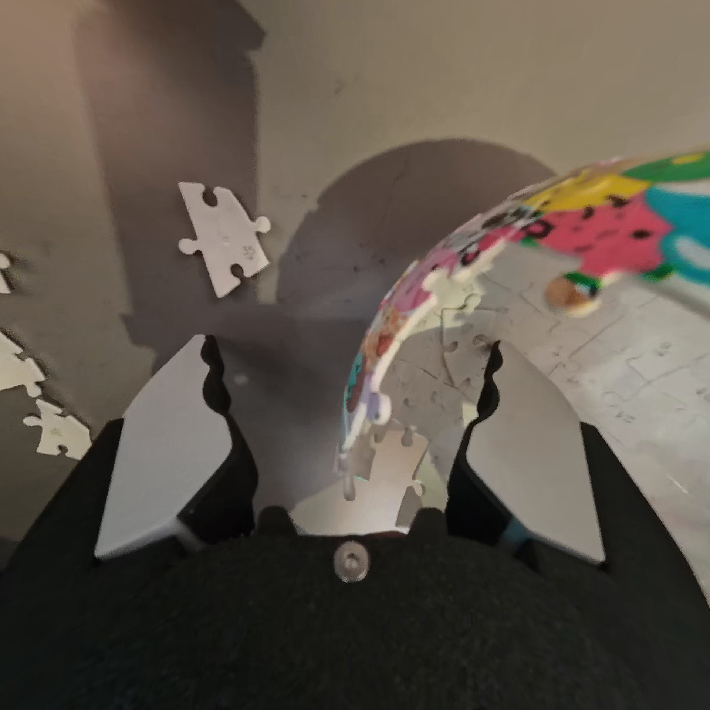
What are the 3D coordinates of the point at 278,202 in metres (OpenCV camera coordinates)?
(-0.028, -0.056, 0.110)

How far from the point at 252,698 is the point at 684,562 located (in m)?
0.073

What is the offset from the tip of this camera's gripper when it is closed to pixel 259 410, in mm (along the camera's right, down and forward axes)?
(-50, 39, 15)

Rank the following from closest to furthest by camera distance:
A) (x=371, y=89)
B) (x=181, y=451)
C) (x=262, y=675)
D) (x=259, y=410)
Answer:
(x=262, y=675) → (x=181, y=451) → (x=371, y=89) → (x=259, y=410)

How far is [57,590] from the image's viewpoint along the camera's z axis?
48 mm

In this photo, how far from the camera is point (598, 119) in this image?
0.328ft

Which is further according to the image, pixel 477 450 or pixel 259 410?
pixel 259 410

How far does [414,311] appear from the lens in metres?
0.053

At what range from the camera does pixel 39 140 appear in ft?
0.321

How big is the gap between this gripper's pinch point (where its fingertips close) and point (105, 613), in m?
0.116

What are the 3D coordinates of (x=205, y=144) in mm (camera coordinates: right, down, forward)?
(-50, -71, 100)

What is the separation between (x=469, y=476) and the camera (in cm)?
6.8

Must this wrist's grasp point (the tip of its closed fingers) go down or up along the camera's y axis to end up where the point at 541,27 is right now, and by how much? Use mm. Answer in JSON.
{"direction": "up", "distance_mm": 87}

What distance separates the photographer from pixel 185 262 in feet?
0.391

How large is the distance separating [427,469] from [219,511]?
93 mm

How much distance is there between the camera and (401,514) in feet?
0.429

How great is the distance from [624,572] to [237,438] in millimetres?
82

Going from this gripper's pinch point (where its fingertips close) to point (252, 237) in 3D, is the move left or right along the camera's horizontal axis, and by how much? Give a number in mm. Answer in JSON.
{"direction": "left", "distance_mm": 39}

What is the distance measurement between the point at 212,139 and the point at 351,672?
137 mm

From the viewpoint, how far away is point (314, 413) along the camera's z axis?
6.31 inches

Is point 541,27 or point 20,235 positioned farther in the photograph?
point 20,235

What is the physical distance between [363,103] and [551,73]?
0.196ft

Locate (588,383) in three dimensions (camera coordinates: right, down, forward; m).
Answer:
(0.096, 0.012, 0.123)

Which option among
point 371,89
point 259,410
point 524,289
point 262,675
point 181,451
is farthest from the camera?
point 259,410

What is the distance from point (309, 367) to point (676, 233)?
0.128 metres

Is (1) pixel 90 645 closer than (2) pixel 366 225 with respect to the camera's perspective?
Yes

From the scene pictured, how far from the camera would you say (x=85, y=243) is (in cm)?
11.4
